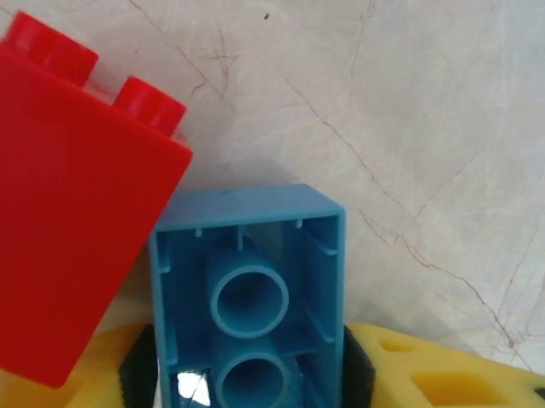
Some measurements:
<question>Which has more distance from the camera: the blue brick located at (248, 291) or the red brick located at (23, 201)? Tell me briefly.</question>
<answer>the blue brick</answer>
<question>How far off is the spot at (423, 204) from whoever took this picture? Tell me briefly.</question>
<answer>Roughly 10 centimetres.</answer>
<question>From where the camera stands, is the spot at (175, 51) or the spot at (538, 64) closer? Answer in a sentence.</question>
<answer>The spot at (175, 51) sits closer.</answer>
<question>From this vantage point, how far off is the spot at (278, 7)? Answer in a sentence.</question>
<answer>It's 8 centimetres away.</answer>
